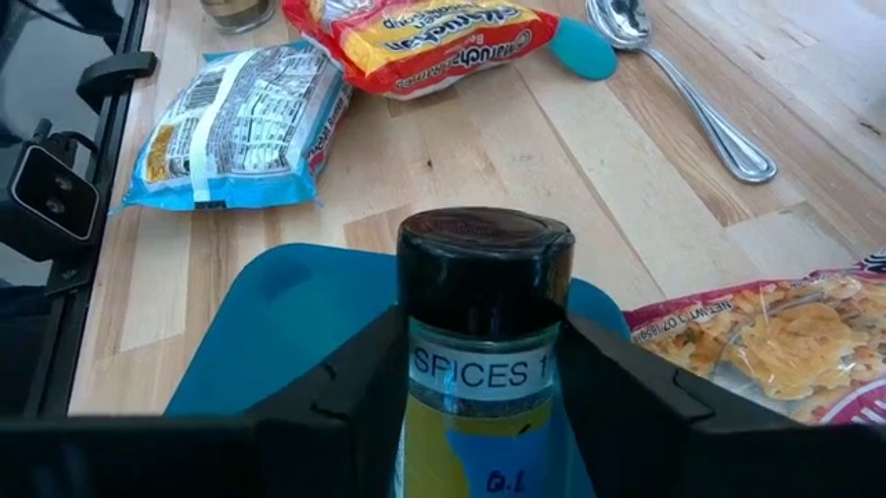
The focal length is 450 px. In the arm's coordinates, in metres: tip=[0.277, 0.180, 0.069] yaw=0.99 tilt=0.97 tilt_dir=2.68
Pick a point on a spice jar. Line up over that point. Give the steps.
Spice jar: pixel (485, 311)
Going straight down, the gripper lands at: (486, 327)
Gap right in the image: about 0.002 m
Gap up in the image: about -0.006 m (as if seen from straight overhead; perspective puts the point's pixel above the landing spot)
Image right, in the arm's axes = (cos(yaw), sin(yaw)) = (cos(0.99), sin(0.99)) = (0.549, 0.836)
Image up, in the arm's axes = (-sin(yaw), cos(yaw)) = (-0.836, 0.549)
Move = gap right * image right + gap up * image up = 0.002 * (0.549, 0.836) + (-0.006) * (-0.836, 0.549) = (0.006, -0.002) m
Target = tip + move = (0.277, 0.180) + (0.006, -0.002) = (0.283, 0.178) m
Length of the move = sqrt(0.006^2 + (-0.002)^2) = 0.006 m
Lined up already (within 0.02 m)? 0.006 < 0.02, so yes
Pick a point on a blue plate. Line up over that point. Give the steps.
Blue plate: pixel (277, 311)
Going straight down, the gripper lands at: (486, 327)
Gap right in the image: about -0.104 m
Gap up in the image: about 0.050 m
Image right, in the arm's axes = (cos(yaw), sin(yaw)) = (cos(0.99), sin(0.99)) = (0.549, 0.836)
Image up, in the arm's axes = (-sin(yaw), cos(yaw)) = (-0.836, 0.549)
Move = gap right * image right + gap up * image up = -0.104 * (0.549, 0.836) + 0.050 * (-0.836, 0.549) = (-0.099, -0.059) m
Target = tip + move = (0.277, 0.180) + (-0.099, -0.059) = (0.178, 0.121) m
Length of the move = sqrt((-0.099)^2 + (-0.059)^2) = 0.115 m
Lined up already (within 0.02 m)? 0.115 >= 0.02, so no
